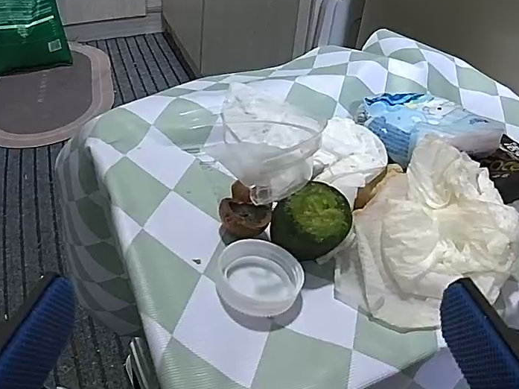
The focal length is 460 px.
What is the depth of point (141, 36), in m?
1.415
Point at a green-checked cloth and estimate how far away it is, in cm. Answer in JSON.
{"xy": [303, 370], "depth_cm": 13.0}
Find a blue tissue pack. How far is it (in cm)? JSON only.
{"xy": [422, 121], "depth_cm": 21.4}
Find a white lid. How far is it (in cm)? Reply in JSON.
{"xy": [260, 286], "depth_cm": 16.1}
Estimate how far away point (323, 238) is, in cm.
16.6
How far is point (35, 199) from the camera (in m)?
0.791
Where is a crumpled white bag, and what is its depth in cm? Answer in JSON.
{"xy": [438, 237], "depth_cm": 16.1}
